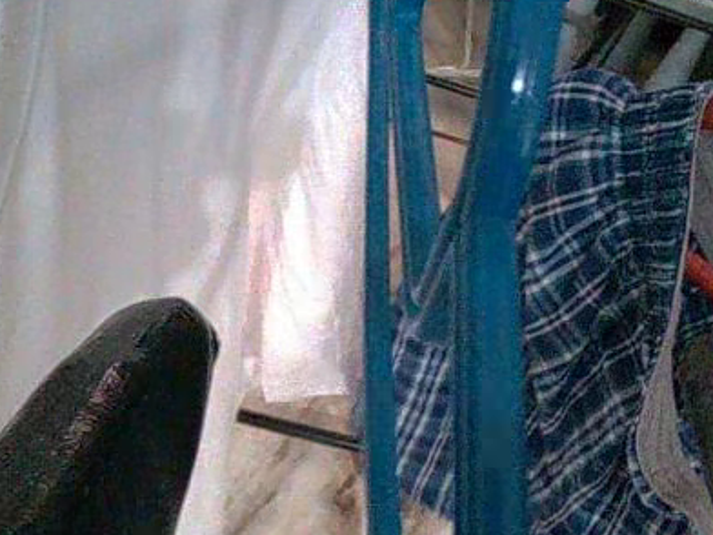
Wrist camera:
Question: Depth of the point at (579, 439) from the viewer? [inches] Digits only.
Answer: 11.4

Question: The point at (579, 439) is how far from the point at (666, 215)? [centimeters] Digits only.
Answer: 10.1

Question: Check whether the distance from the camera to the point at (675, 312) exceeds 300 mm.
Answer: no

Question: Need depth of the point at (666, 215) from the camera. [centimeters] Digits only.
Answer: 23.5

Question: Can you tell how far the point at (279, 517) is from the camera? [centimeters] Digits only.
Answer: 80.6

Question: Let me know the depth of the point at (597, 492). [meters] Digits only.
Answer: 0.289

